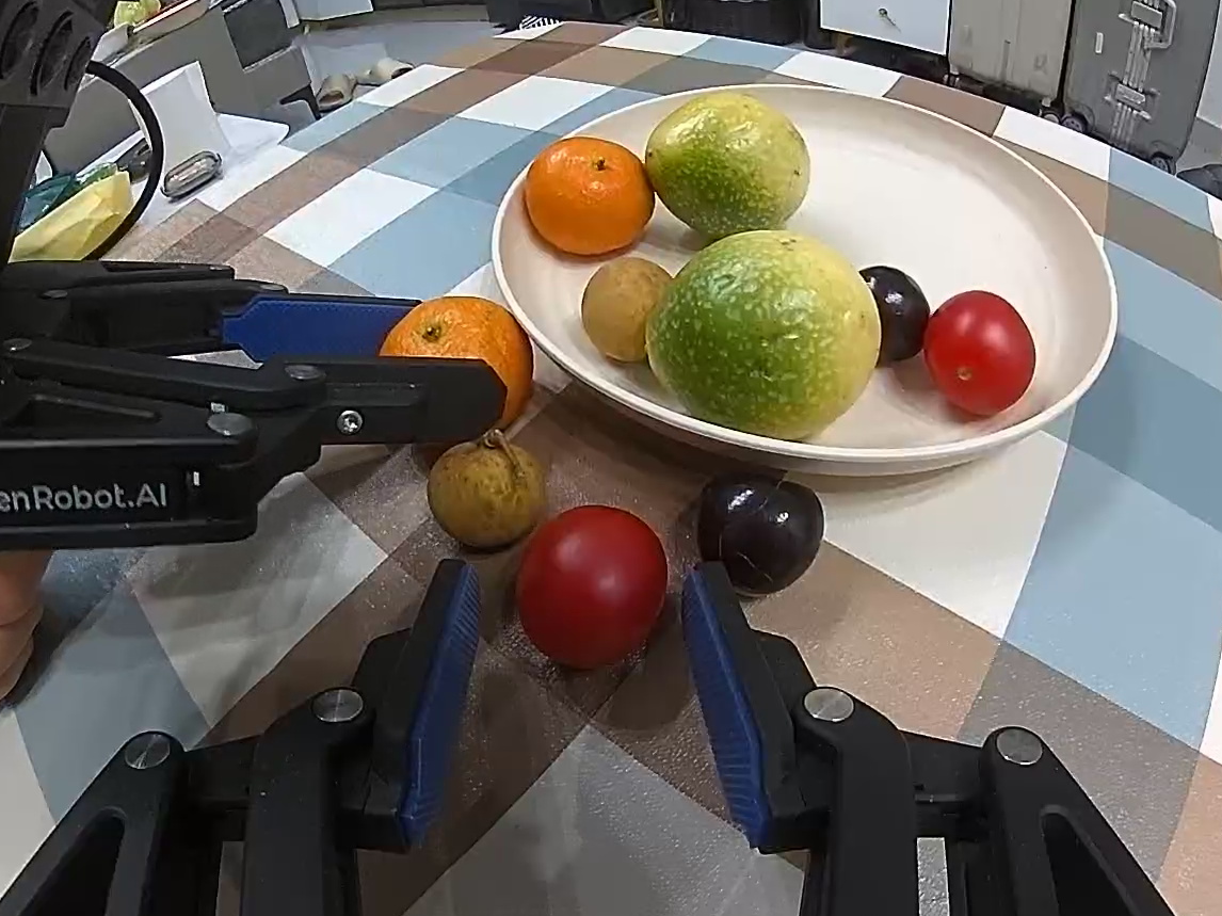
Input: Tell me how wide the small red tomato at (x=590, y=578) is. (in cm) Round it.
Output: 3 cm
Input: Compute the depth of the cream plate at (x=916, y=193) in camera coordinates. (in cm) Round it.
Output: 21 cm
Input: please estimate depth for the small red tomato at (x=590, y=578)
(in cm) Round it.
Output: 12 cm
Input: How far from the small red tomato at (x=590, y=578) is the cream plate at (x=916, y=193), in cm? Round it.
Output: 20 cm
